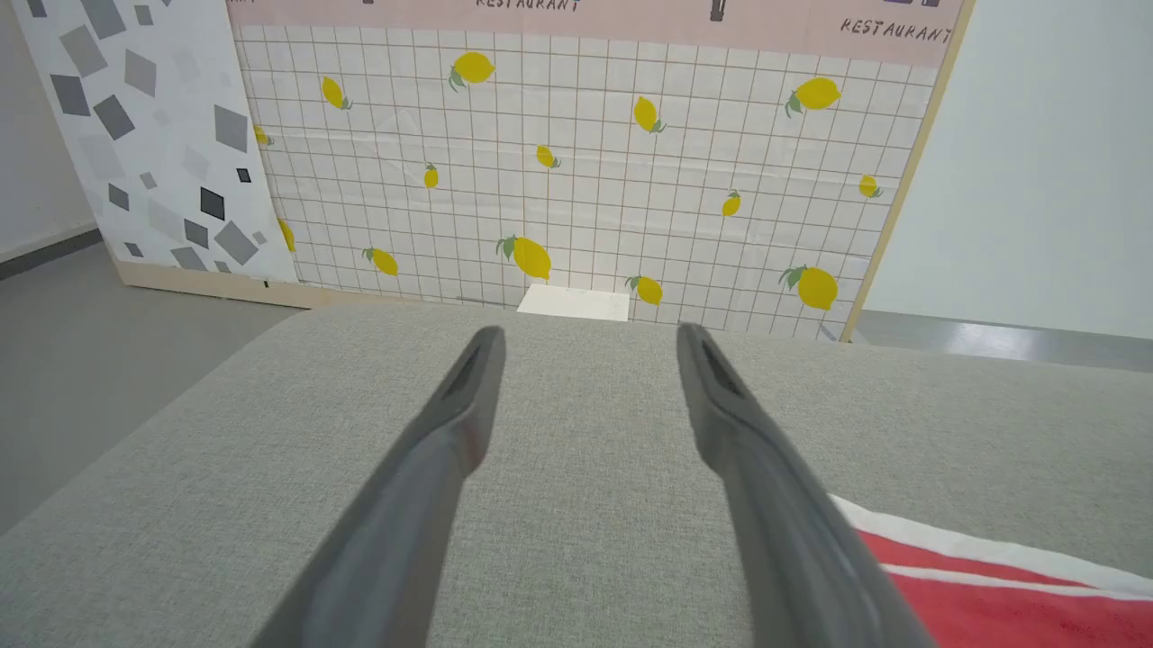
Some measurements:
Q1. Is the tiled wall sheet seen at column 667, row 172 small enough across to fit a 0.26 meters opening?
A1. nope

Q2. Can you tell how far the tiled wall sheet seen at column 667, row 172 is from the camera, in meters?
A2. Somewhere near 0.802 meters.

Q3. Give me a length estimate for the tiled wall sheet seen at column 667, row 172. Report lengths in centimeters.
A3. About 121.8 centimeters.

